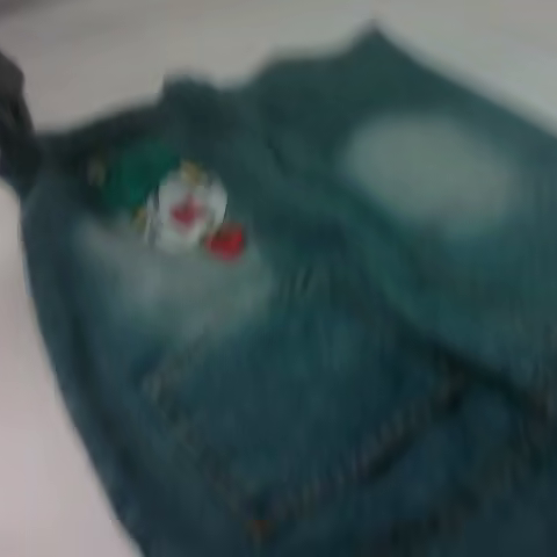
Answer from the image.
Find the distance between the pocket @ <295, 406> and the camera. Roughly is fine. 33 cm
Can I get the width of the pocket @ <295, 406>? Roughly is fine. 12 cm
